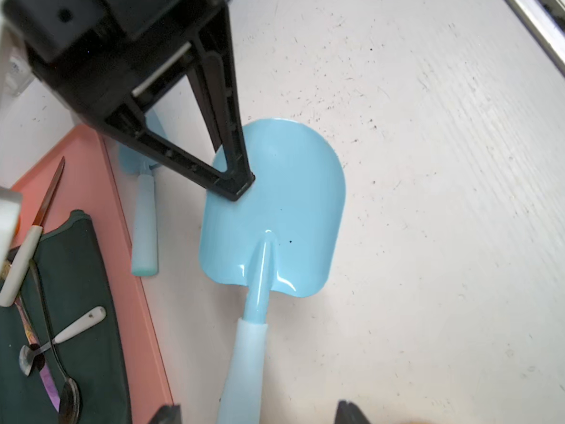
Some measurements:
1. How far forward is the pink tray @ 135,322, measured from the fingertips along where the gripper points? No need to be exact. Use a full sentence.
Along the tool axis, the pink tray @ 135,322 sits beyond the tool tip by 21 centimeters.
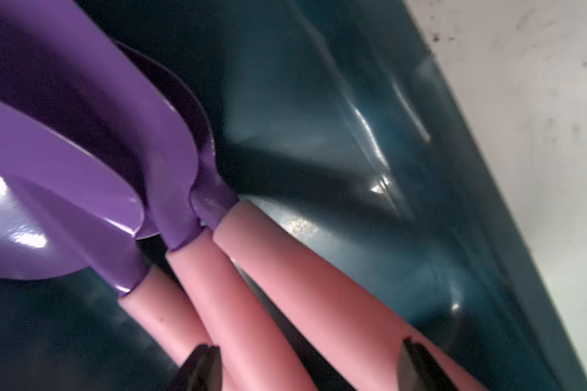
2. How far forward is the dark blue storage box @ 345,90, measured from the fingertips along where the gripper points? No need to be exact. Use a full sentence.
Along the tool axis, the dark blue storage box @ 345,90 sits beyond the tool tip by 5 centimeters.
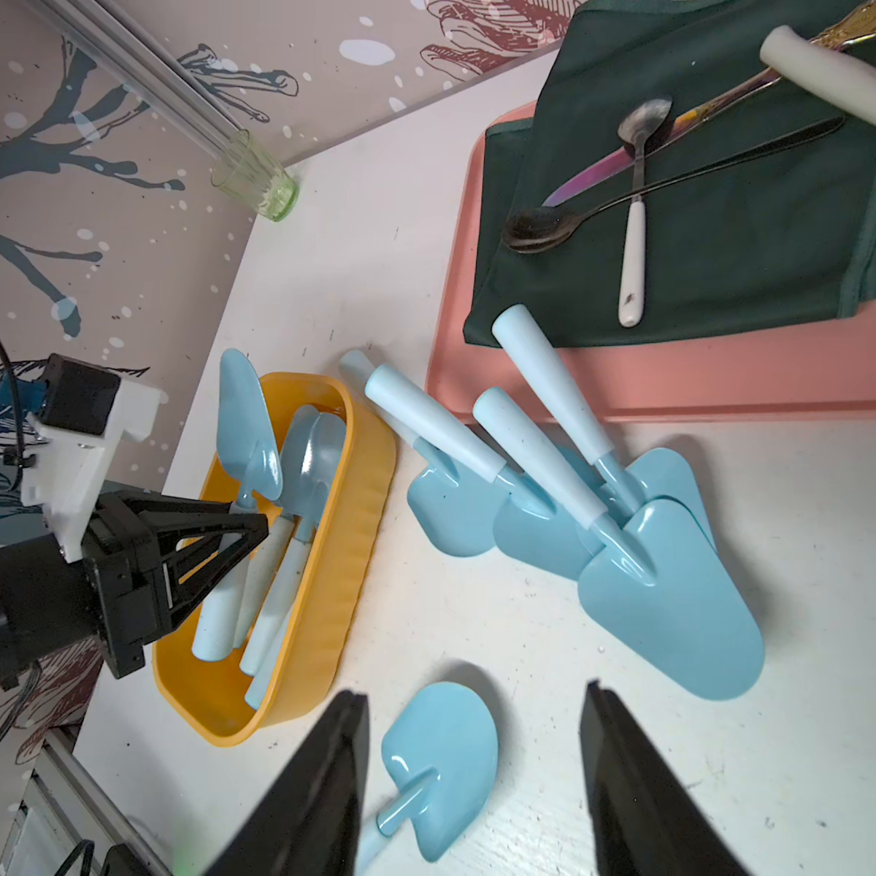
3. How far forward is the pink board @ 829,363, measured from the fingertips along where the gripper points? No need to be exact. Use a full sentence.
Along the tool axis, the pink board @ 829,363 sits beyond the tool tip by 18 centimeters.
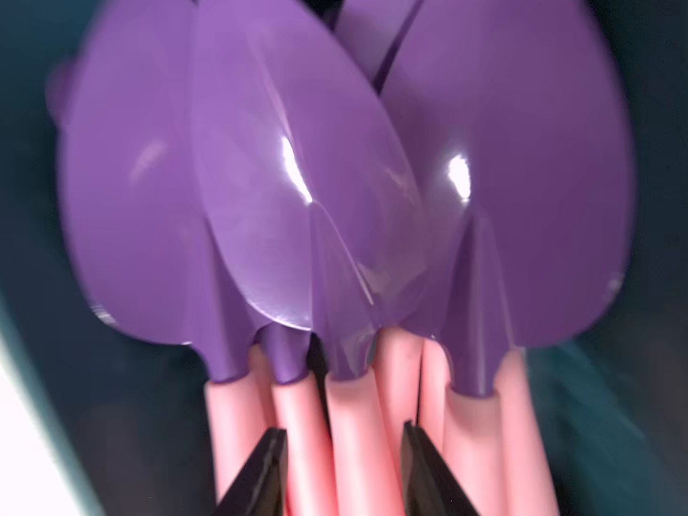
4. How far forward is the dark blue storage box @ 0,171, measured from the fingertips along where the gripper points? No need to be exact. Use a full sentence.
Along the tool axis, the dark blue storage box @ 0,171 sits beyond the tool tip by 2 centimeters.
